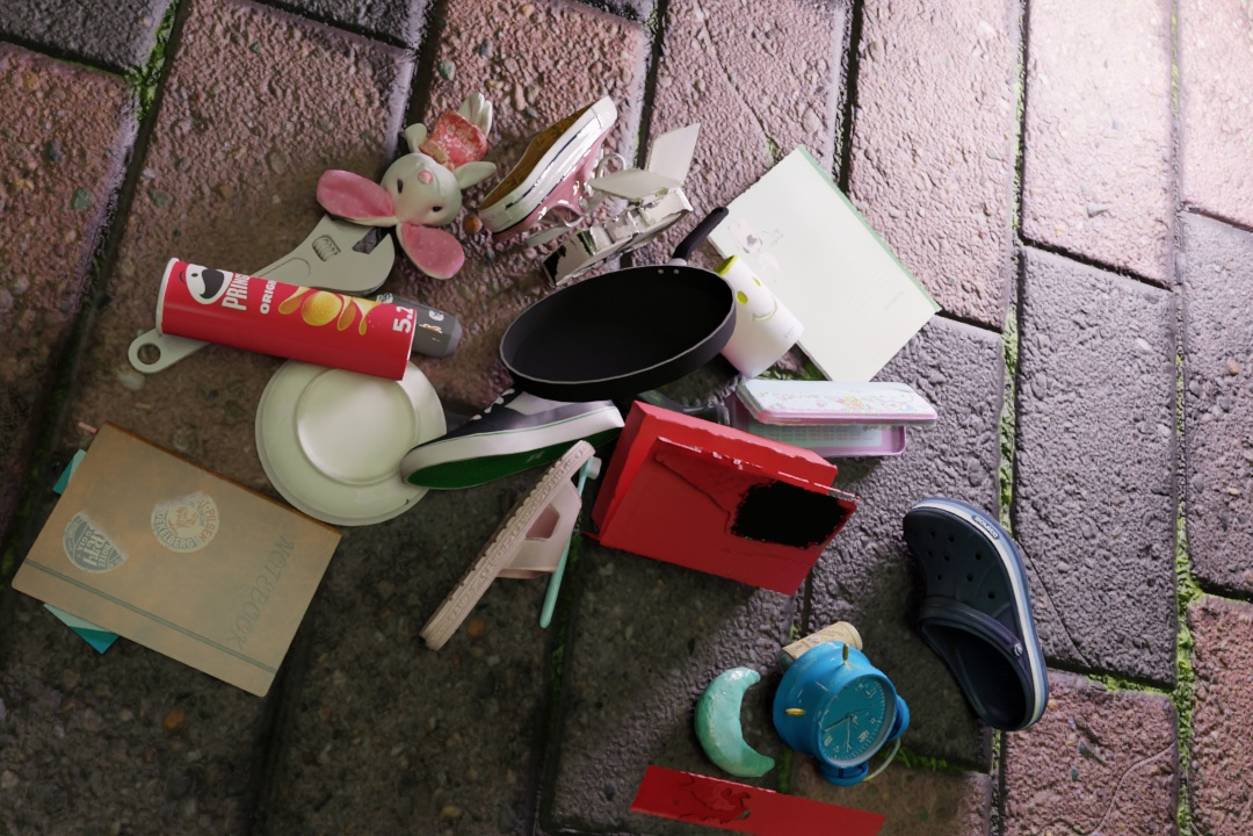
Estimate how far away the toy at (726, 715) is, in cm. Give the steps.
Edges: (729, 669), (747, 778)
True size across the view ~ 10.8 cm
Size in pixels = sqrt((747 - 729)**2 + (778 - 669)**2) = 110 px
Focal length ~ 1060 px
Distance from the camera = focal length * true size / size in pixels = 1060 * 10.8 / 110 = 104.1 cm
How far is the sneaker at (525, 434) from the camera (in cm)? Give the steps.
Edges: (400, 470), (614, 403)
True size across the view ~ 21.4 cm
Size in pixels = sqrt((614 - 400)**2 + (470 - 403)**2) = 224 px
Distance from the camera = focal length * true size / size in pixels = 1060 * 21.4 / 224 = 101.3 cm
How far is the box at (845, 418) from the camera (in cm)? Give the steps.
Edges: (730, 413), (937, 420)
True size across the view ~ 21.9 cm
Size in pixels = sqrt((937 - 730)**2 + (420 - 413)**2) = 207 px
Distance from the camera = focal length * true size / size in pixels = 1060 * 21.9 / 207 = 112.1 cm
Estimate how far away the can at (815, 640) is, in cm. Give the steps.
Edges: (779, 655), (860, 635)
True size across the view ~ 8.5 cm
Size in pixels = sqrt((860 - 779)**2 + (655 - 635)**2) = 83 px
Distance from the camera = focal length * true size / size in pixels = 1060 * 8.5 / 83 = 108.6 cm
